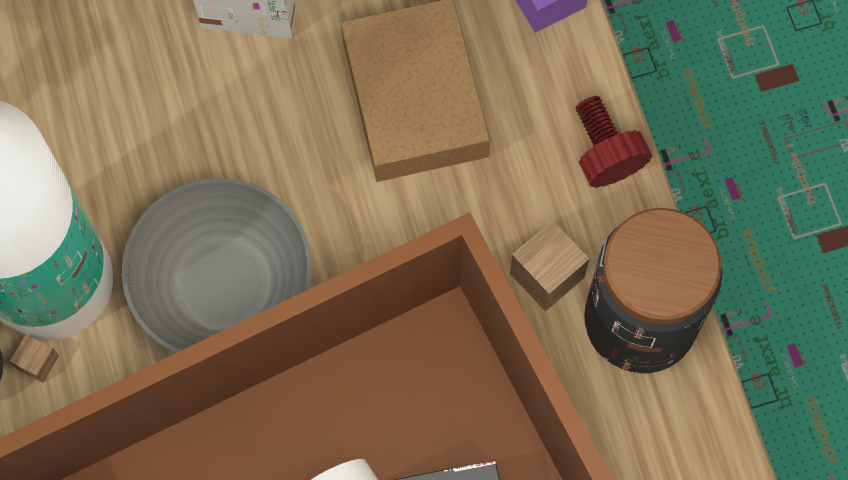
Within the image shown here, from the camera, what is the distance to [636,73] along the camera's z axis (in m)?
2.102

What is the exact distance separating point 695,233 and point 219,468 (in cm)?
35.6

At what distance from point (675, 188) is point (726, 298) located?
13.2 cm

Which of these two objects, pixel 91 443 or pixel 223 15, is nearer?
pixel 91 443

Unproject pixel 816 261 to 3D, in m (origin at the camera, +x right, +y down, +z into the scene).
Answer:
(0.417, 0.023, 2.036)

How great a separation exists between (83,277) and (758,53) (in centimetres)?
107.0

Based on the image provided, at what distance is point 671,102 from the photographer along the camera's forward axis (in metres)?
2.091

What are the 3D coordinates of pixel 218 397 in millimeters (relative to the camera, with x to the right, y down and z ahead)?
(-138, 105, 1283)

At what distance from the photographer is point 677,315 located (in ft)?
3.850

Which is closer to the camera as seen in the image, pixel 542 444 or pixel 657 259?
pixel 657 259

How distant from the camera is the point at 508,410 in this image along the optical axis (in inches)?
50.93

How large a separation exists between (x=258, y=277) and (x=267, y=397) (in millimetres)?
85

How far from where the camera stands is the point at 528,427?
4.232ft

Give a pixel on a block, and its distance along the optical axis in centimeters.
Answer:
(34, 358), 128.7 centimeters

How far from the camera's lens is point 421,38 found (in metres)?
1.339

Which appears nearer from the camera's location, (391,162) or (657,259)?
(657,259)

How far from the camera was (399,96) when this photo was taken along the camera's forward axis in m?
1.327

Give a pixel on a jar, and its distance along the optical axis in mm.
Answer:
[652, 290], 1177 mm

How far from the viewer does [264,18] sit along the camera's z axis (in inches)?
53.14
